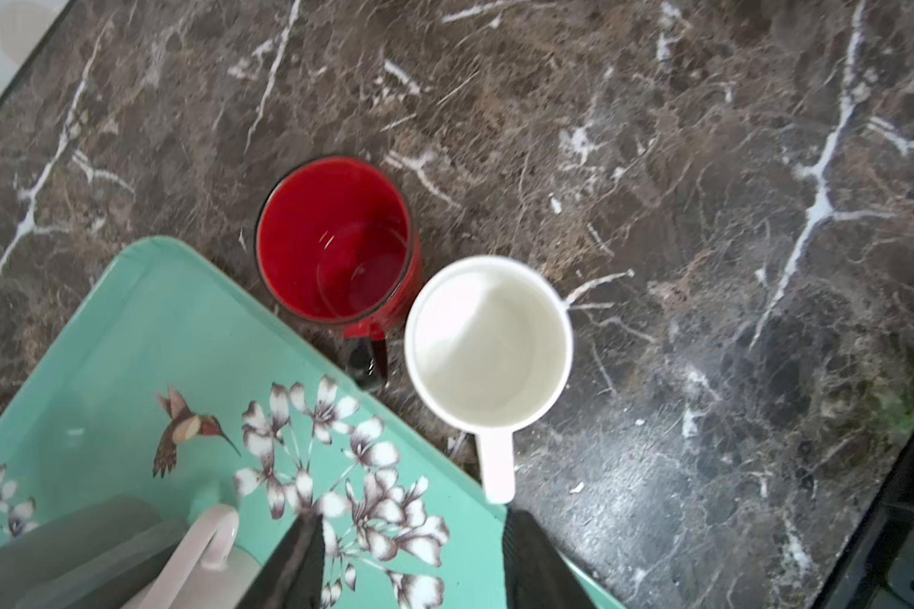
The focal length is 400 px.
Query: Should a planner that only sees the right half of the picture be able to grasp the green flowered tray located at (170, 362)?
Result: no
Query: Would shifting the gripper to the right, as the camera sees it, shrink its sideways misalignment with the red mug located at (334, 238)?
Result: no
